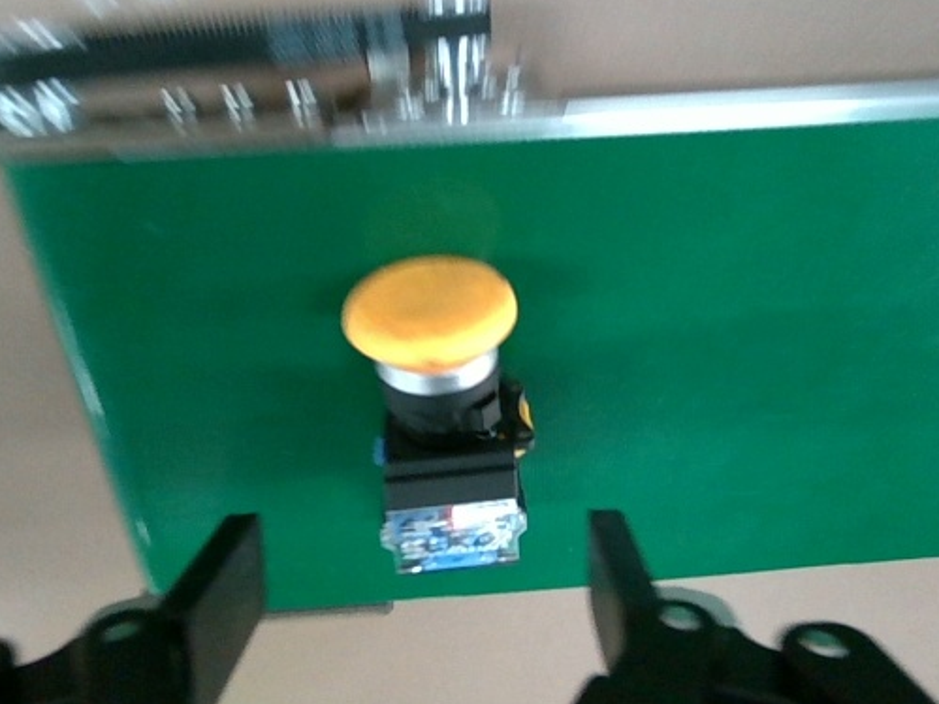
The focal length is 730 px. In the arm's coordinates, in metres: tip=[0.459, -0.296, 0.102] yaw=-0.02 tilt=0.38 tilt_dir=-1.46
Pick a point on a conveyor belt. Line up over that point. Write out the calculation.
Conveyor belt: pixel (804, 352)
Going straight down, the gripper lands at: (427, 497)
Error right in the picture ≈ 0.103 m
Error up in the picture ≈ 0.019 m
Picture right, in the arm's axes = (cos(yaw), sin(yaw)) = (cos(-0.02), sin(-0.02)) = (1.000, -0.020)
Picture up, in the arm's axes = (-sin(yaw), cos(yaw)) = (0.020, 1.000)
Move = error right * picture right + error up * picture up = 0.103 * (1.000, -0.020) + 0.019 * (0.020, 1.000) = (0.103, 0.017) m
Target = tip + move = (0.459, -0.296) + (0.103, 0.017) = (0.562, -0.279) m
Length of the move = sqrt(0.103^2 + 0.017^2) = 0.104 m
Lined up before moving (within 0.02 m)? 0.104 >= 0.02, so no
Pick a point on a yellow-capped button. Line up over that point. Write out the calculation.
Yellow-capped button: pixel (437, 379)
Going straight down, the gripper lands at: (427, 497)
Error right in the picture ≈ 0.003 m
Error up in the picture ≈ 0.028 m
Picture right, in the arm's axes = (cos(yaw), sin(yaw)) = (cos(-0.02), sin(-0.02)) = (1.000, -0.020)
Picture up, in the arm's axes = (-sin(yaw), cos(yaw)) = (0.020, 1.000)
Move = error right * picture right + error up * picture up = 0.003 * (1.000, -0.020) + 0.028 * (0.020, 1.000) = (0.004, 0.028) m
Target = tip + move = (0.459, -0.296) + (0.004, 0.028) = (0.463, -0.268) m
Length of the move = sqrt(0.004^2 + 0.028^2) = 0.028 m
Lined up before moving (within 0.02 m)? 0.028 >= 0.02, so no
